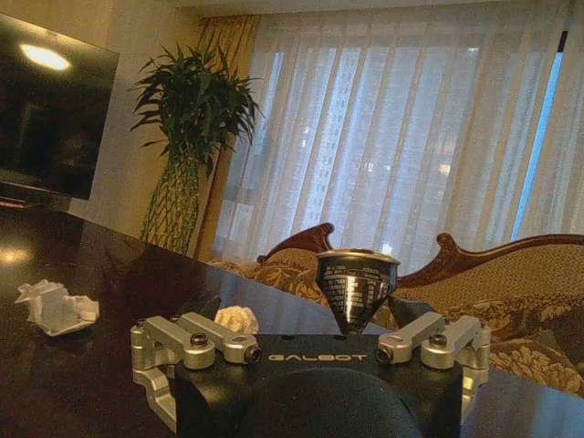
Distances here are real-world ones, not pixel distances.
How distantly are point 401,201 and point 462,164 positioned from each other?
0.412 meters

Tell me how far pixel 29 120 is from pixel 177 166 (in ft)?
3.015

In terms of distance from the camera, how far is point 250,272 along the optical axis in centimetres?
167.7

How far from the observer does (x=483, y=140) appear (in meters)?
2.079

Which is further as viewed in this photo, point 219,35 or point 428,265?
point 219,35

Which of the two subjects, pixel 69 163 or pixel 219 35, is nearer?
pixel 69 163

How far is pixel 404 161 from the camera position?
2277 millimetres

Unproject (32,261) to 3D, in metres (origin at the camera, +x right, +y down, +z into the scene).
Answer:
(-0.278, 0.043, 0.385)

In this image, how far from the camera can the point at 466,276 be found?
1495 mm

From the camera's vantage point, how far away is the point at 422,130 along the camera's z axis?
2.239 m

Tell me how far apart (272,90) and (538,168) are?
6.110ft

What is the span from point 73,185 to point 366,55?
211.6 centimetres

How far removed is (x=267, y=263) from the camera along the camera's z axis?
167.3 cm

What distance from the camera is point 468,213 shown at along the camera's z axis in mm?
2089

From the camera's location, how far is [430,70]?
224.1 centimetres

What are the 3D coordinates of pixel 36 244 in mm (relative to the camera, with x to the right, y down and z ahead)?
(-328, 29, 462)

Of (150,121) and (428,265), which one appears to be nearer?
(428,265)

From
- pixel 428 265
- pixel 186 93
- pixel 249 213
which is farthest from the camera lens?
pixel 249 213

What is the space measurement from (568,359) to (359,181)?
1550 mm

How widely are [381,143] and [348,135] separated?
24.6cm

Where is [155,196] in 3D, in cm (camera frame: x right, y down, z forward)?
(-78.3, -15.1, 210.9)

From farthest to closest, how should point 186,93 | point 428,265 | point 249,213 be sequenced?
1. point 249,213
2. point 186,93
3. point 428,265

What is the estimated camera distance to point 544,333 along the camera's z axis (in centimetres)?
113.2
